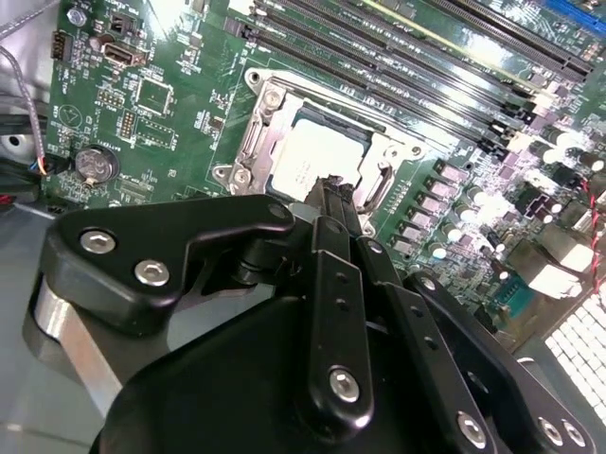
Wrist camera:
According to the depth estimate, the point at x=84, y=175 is 21.0 centimetres from the camera.
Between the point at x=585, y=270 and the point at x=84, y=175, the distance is 28.6 centimetres.
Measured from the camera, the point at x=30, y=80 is 20.6 centimetres away.
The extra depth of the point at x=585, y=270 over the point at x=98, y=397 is 14.0 centimetres.
